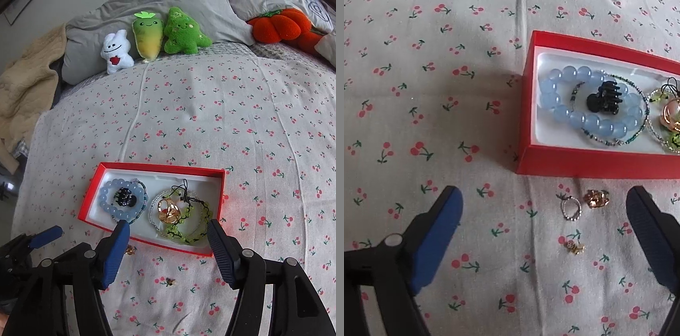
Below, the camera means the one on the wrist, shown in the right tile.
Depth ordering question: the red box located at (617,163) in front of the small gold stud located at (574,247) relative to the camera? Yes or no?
Yes.
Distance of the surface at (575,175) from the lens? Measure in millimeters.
178 millimeters or so.
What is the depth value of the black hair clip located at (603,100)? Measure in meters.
Roughly 0.15 meters.
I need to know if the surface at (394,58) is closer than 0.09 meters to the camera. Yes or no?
No.
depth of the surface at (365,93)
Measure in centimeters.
It's roughly 18 centimeters from the lens.
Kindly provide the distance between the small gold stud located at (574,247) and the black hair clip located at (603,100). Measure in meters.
It's about 0.11 meters.
